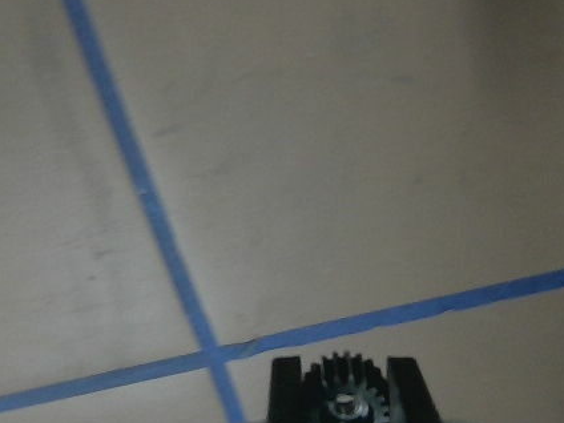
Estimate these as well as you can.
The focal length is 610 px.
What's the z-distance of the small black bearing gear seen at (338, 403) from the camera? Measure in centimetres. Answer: 16.1 cm
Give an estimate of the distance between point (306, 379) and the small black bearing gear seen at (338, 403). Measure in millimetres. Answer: 10 mm
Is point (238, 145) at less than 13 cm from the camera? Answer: no
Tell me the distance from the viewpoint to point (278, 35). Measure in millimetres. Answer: 265 mm
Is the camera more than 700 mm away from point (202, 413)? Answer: no
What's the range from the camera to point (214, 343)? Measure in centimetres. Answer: 32.3 cm
